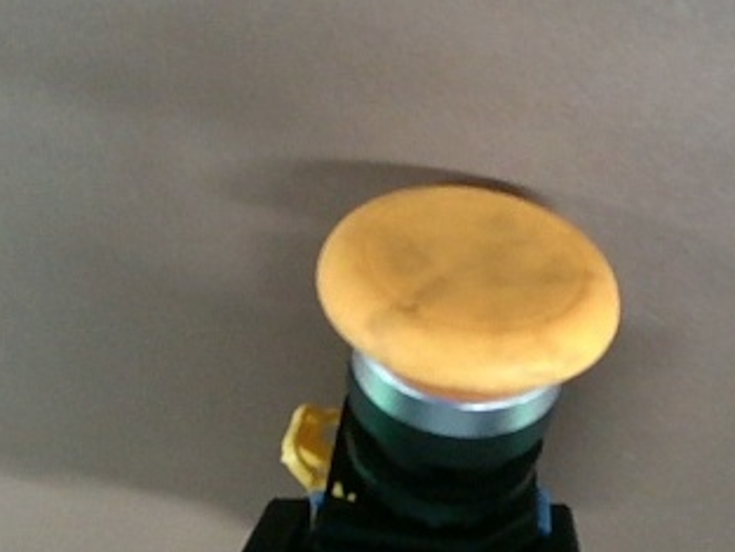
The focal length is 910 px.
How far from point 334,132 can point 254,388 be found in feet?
0.163

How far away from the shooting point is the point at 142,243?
0.469ft

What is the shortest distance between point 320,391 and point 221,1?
0.065m

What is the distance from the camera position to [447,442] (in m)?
0.120

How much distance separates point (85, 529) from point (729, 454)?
11.9cm

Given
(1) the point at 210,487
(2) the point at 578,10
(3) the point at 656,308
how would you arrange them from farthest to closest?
(1) the point at 210,487
(3) the point at 656,308
(2) the point at 578,10

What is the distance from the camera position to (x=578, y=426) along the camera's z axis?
15.0cm

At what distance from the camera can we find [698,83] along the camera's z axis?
0.379 feet

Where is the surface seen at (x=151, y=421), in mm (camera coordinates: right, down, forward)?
(-37, 25, 163)

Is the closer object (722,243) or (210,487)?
(722,243)

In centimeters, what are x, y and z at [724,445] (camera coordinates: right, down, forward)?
(6.0, 2.8, 14.8)

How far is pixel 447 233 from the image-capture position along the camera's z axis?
4.79 inches

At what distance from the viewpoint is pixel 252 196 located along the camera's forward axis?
0.444 ft

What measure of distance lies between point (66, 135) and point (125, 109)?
1.0 centimetres

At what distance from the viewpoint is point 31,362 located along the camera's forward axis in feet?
0.522

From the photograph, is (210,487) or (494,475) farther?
(210,487)

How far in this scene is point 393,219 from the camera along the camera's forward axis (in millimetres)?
123

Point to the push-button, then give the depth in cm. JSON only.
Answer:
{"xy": [463, 353], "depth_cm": 10.9}
